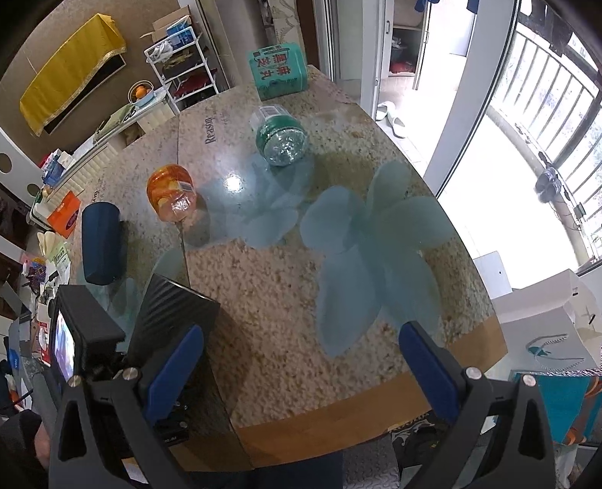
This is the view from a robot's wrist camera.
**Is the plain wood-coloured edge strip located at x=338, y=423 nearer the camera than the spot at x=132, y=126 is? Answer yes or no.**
yes

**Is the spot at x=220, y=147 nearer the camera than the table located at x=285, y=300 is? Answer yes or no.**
no

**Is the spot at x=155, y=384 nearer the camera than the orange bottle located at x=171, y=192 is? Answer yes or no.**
yes

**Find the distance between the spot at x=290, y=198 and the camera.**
approximately 28 centimeters

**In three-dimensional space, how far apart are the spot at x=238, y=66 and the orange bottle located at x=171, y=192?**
approximately 142 centimeters

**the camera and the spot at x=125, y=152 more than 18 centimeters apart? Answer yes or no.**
yes

